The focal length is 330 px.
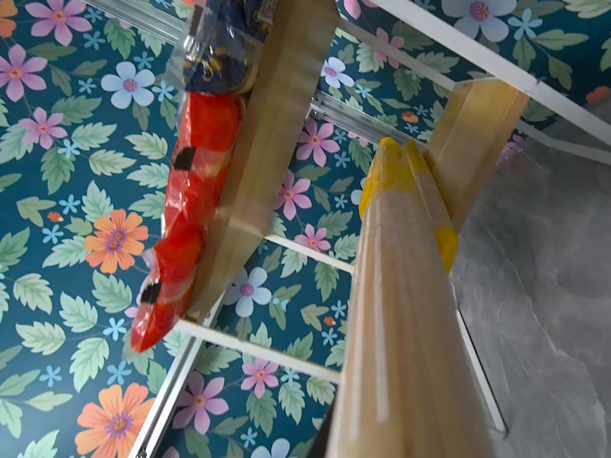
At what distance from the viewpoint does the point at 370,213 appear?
14.0cm

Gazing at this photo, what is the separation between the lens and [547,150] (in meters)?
0.388

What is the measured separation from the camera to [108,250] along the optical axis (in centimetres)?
68.4

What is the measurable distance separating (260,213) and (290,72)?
166 mm

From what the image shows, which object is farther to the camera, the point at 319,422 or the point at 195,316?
the point at 319,422

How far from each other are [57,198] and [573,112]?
0.784 meters

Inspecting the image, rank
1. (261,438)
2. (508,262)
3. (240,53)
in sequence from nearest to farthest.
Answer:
(240,53)
(508,262)
(261,438)

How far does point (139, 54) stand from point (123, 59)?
28 millimetres

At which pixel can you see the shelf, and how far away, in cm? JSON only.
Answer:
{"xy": [457, 45], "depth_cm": 20.0}

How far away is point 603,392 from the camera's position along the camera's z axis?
0.710ft

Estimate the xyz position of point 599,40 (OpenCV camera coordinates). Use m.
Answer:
(0.323, -0.199, 0.288)

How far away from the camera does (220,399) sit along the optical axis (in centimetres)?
65.4

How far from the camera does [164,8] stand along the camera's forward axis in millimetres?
677

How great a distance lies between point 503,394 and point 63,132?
0.812 meters

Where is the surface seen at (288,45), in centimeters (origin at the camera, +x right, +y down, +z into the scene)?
(-1.0, -12.5, 24.2)

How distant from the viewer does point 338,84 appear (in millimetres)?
626

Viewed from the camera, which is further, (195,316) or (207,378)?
(207,378)

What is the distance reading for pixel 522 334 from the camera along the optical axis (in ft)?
1.087
